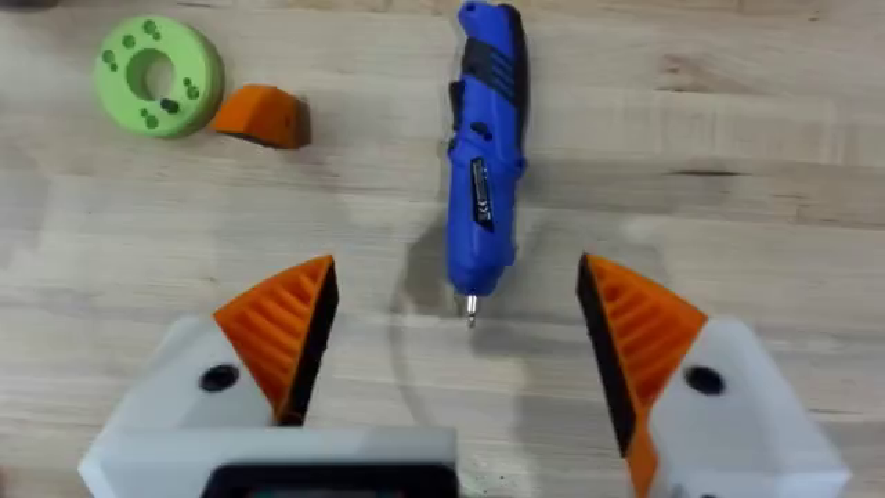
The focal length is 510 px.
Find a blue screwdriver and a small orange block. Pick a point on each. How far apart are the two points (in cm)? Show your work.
Blue screwdriver: pixel (490, 89), depth ≈ 34.1 cm
Small orange block: pixel (263, 115), depth ≈ 32.7 cm
Offset in the image plane ≈ 14.9 cm
Depth offset = 34.1 - 32.7 = 1.4 cm
Total distance = sqrt(offset in the image plane^2 + depth offset^2) = sqrt(14.9^2 + 1.4^2) = 15.0 cm
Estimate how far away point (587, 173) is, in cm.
37.8
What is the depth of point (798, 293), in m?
0.373
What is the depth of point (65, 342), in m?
0.412
